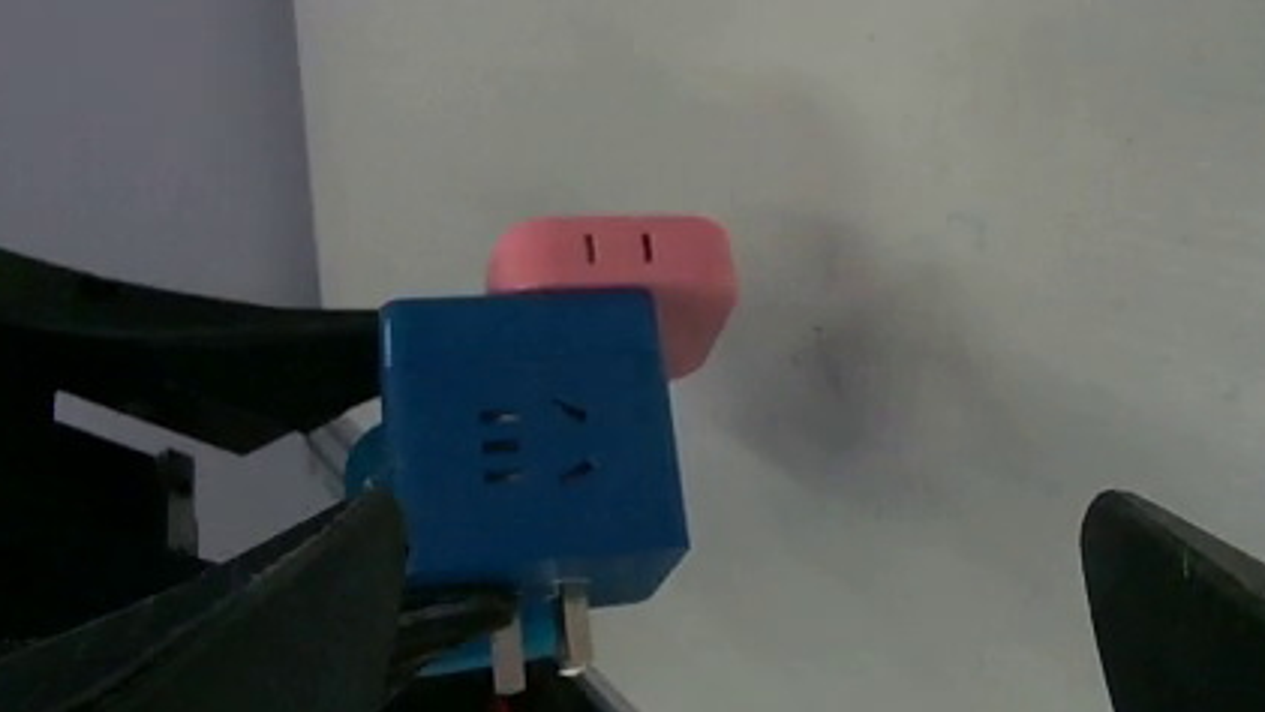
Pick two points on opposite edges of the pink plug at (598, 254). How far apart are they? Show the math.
Real size ~ 4.9 cm
Edges: (527, 221), (729, 315)
Apparent size = sqrt((729 - 527)**2 + (315 - 221)**2) = 223 px
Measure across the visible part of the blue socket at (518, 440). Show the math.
Real size ~ 6.1 cm
Edges: (518, 292), (518, 590)
Apparent size = 590 - 292 = 298 px
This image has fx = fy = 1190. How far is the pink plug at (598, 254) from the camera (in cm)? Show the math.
Distance from the camera = focal length * real size / apparent size = 1190 * 4.9 / 223 = 26.1 cm
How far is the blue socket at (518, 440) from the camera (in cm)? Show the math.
Distance from the camera = focal length * real size / apparent size = 1190 * 6.1 / 298 = 24.4 cm
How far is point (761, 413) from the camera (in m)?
0.36
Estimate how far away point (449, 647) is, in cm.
24.5
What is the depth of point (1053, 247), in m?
0.26
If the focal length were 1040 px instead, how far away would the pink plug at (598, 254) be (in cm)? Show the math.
Distance from the camera = focal length * real size / apparent size = 1040 * 4.9 / 223 = 22.9 cm
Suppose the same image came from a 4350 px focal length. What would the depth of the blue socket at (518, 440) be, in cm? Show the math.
Distance from the camera = focal length * real size / apparent size = 4350 * 6.1 / 298 = 89.0 cm
